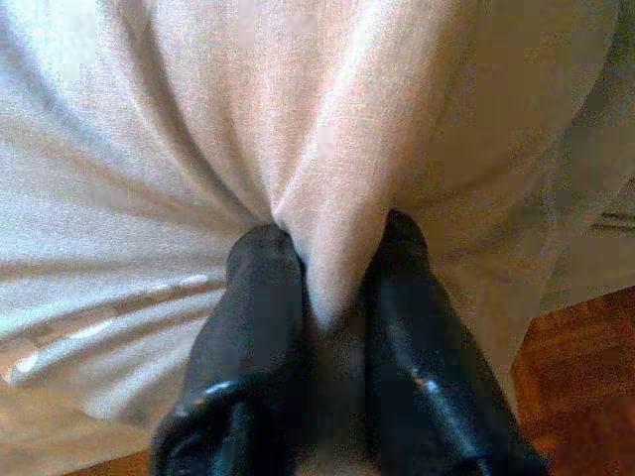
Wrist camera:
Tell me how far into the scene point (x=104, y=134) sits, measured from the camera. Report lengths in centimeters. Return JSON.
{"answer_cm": 8.4}
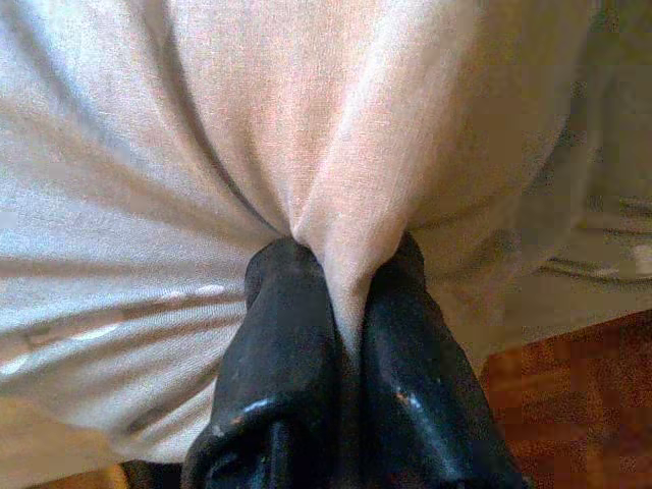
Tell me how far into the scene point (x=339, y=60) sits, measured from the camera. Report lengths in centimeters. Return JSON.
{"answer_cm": 6.3}
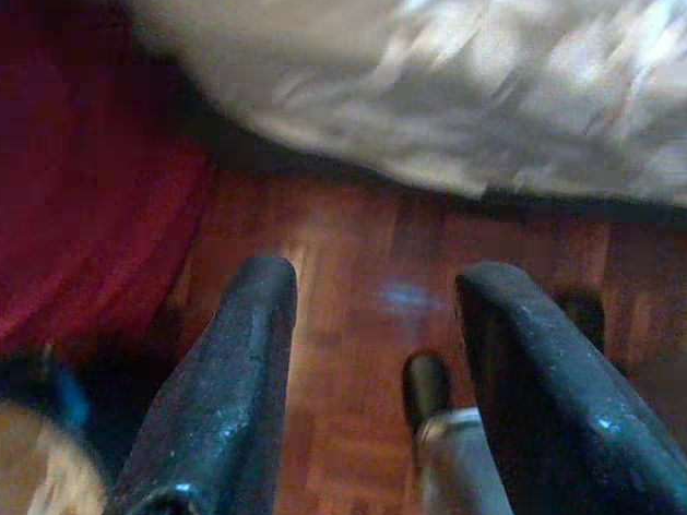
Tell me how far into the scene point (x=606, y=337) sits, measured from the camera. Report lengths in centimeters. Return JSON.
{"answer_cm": 65.4}
